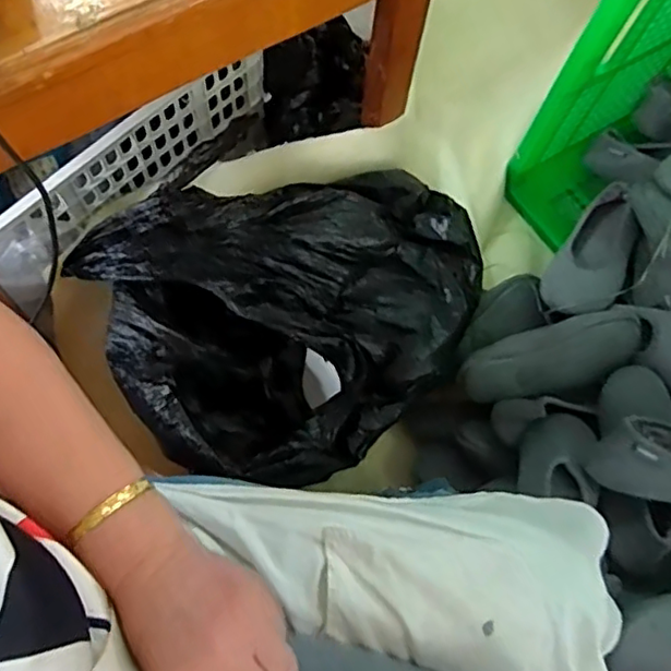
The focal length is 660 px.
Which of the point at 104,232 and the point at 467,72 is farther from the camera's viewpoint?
the point at 467,72

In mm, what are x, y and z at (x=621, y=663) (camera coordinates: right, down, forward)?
(285, 329, 708)

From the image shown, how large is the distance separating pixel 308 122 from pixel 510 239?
14.88 inches

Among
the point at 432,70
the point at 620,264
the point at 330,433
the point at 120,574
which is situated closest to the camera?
the point at 120,574

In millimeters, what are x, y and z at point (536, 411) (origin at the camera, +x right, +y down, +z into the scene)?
(240, 90, 825)

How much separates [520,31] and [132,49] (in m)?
0.91

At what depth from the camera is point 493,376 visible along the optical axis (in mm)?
862

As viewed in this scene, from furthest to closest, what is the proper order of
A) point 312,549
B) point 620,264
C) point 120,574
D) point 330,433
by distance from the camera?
point 620,264 → point 330,433 → point 312,549 → point 120,574

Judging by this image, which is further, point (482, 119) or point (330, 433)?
point (482, 119)

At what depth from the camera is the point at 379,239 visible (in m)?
0.82

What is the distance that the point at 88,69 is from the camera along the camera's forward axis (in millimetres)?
486

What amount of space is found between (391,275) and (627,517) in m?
0.39

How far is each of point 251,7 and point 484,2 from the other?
79.2 cm

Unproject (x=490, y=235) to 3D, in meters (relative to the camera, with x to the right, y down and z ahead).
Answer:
(0.249, -0.166, 1.087)

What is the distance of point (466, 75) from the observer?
1138mm

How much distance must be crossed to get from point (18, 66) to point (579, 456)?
2.253 ft

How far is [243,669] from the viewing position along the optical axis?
0.36 meters

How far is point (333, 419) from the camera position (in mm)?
666

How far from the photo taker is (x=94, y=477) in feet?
1.27

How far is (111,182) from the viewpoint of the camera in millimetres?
878

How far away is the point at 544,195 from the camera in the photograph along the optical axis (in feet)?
3.52

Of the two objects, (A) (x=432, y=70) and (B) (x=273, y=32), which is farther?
(A) (x=432, y=70)

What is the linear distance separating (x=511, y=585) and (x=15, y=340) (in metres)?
0.37
